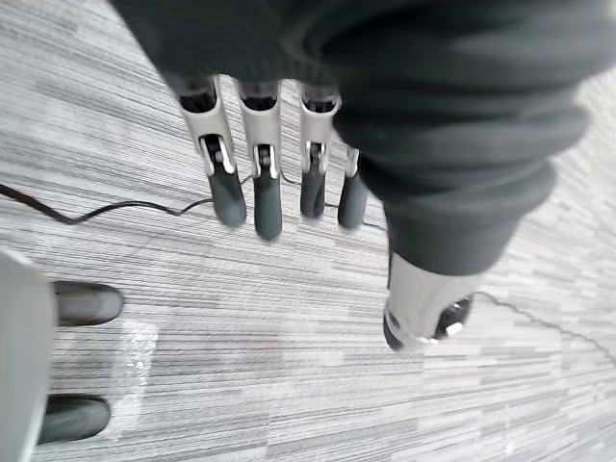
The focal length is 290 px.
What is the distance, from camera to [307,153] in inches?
6.09

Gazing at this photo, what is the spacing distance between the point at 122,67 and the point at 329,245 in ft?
1.79

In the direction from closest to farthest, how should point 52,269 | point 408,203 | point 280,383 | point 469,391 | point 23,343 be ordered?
point 408,203 < point 23,343 < point 52,269 < point 280,383 < point 469,391

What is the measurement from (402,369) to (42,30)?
1072mm

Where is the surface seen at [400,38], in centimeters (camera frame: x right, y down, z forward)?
(1.4, -3.2, 4.8)

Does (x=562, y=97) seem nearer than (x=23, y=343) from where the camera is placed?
Yes

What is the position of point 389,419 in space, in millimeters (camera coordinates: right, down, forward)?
(206, 502, 805)

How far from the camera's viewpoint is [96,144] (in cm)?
50.6

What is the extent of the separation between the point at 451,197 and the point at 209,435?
26.56 inches

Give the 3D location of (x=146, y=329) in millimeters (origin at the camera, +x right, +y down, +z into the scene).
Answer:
(-305, 167, 530)

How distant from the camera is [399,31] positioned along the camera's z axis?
0.05 meters

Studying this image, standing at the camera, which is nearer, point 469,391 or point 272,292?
point 272,292

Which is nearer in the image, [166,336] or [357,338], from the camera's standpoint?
[166,336]

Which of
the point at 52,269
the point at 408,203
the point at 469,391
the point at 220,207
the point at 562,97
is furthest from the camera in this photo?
the point at 469,391

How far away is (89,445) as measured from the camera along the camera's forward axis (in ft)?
1.55

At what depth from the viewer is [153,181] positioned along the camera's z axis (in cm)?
54.8

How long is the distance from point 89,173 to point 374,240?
648mm

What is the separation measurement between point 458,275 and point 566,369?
1.86m

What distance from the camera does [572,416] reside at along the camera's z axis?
1424mm

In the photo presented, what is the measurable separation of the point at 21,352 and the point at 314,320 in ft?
1.79

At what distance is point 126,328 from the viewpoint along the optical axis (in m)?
0.52

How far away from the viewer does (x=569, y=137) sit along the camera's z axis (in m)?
0.06

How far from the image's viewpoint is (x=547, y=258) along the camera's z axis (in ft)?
4.55
